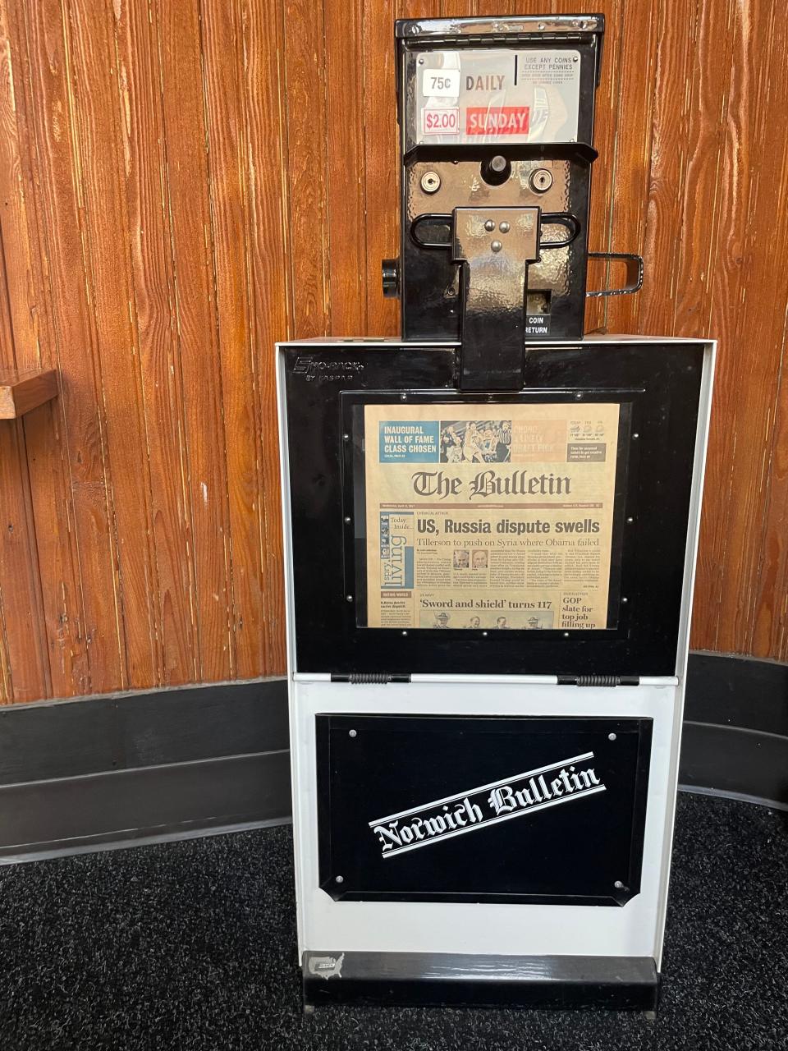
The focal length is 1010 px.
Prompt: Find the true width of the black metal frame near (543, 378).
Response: 0.47 m.

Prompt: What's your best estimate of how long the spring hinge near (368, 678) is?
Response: 0.10 m.

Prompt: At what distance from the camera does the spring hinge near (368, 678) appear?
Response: 1.26 m.

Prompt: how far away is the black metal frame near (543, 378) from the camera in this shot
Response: 1.16 m.

